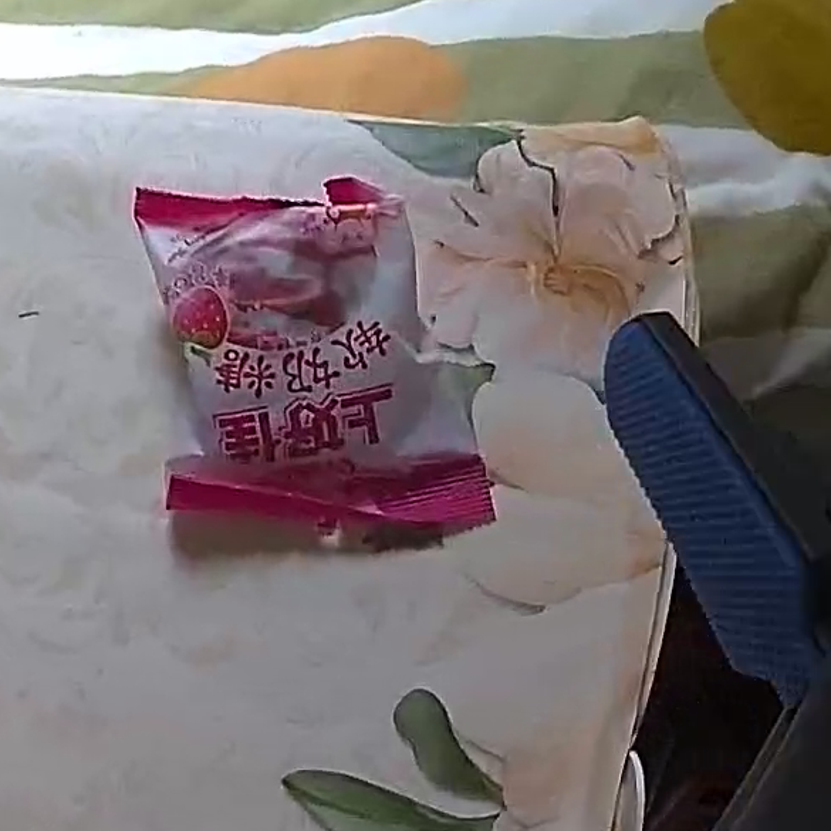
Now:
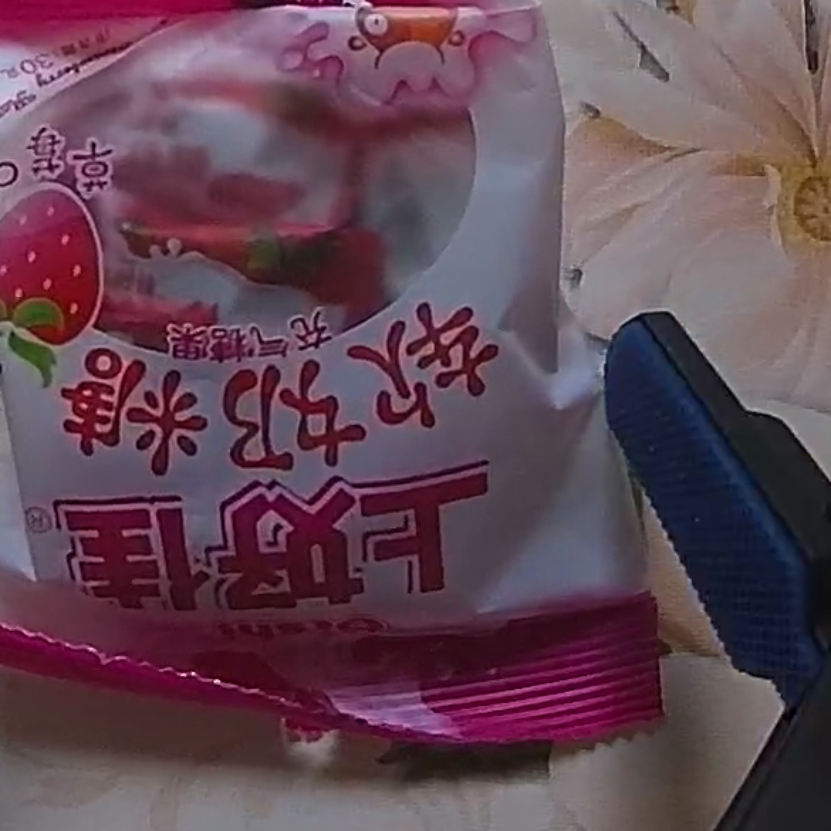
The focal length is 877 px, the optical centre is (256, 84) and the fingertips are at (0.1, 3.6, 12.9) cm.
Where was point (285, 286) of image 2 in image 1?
[304, 319]
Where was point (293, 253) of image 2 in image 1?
[306, 306]
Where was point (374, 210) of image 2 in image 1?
[337, 287]
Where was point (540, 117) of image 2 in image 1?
[403, 246]
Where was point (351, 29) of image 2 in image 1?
[323, 215]
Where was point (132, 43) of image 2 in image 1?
[228, 225]
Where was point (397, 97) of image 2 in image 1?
[344, 242]
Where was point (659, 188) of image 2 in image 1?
[474, 277]
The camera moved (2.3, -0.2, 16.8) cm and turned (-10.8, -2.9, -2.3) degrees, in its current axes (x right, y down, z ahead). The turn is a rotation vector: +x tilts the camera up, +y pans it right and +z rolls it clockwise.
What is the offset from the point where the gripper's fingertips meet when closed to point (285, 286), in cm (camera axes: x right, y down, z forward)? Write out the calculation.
Same point in image 1: (304, 319)
Lens distortion: too large to triangulate
Depth ≈ 11.0 cm
Right of the camera = (x - centre x) × depth / focal length = (285 - 256) × 11.0 / 877 = 0.4 cm
Down from the camera = (y - centre y) × depth / focal length = (286 - 84) × 11.0 / 877 = 2.5 cm
From the fingertips = (right, down, depth) - fingertips = (0.4, 2.5, 11.0) - (0.1, 3.6, 12.9) = (0.3, -1.1, -1.9) cm
If I closed now, would that point be between the fingertips? maybe
